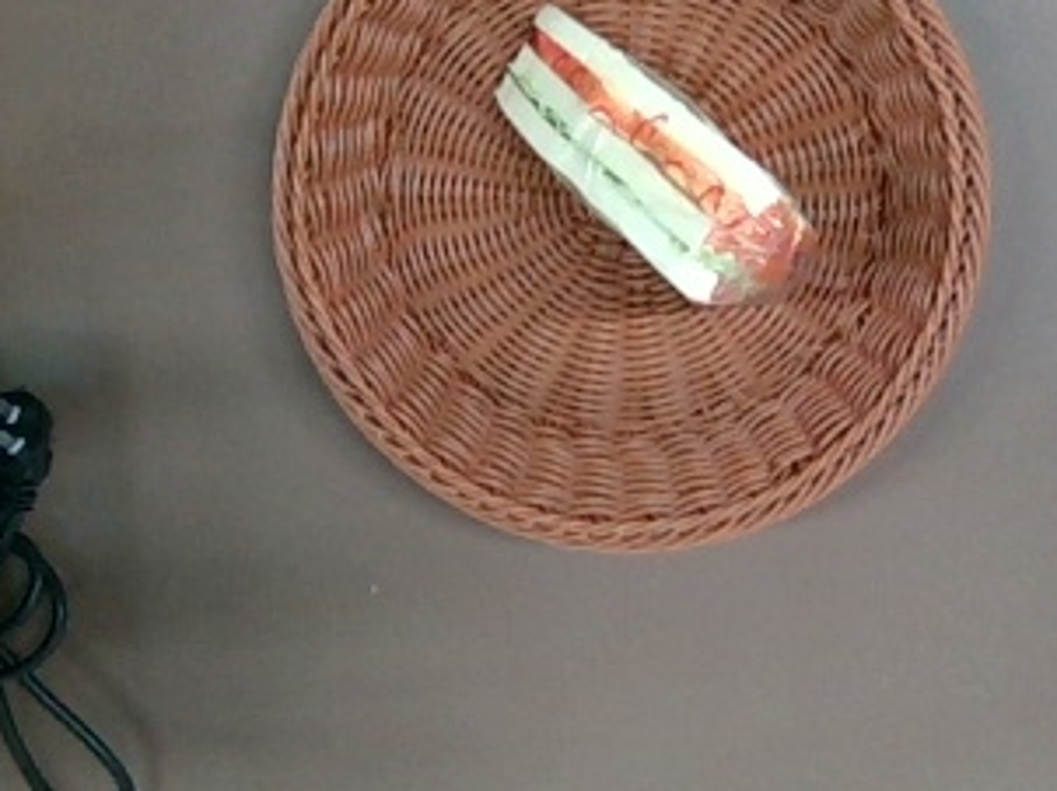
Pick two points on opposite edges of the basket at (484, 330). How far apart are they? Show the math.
True size ≈ 29.1 cm
Edges: (274, 192), (988, 192)
Size in pixels = 988 - 274 = 714 px
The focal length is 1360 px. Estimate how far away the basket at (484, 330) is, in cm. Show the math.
Depth = focal length * true size / size in pixels = 1360 * 29.1 / 714 = 55.4 cm
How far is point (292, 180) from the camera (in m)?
0.56
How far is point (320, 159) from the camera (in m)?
0.57
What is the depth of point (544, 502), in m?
0.59
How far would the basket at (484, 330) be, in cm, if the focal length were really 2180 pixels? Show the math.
Depth = focal length * true size / size in pixels = 2180 * 29.1 / 714 = 88.8 cm
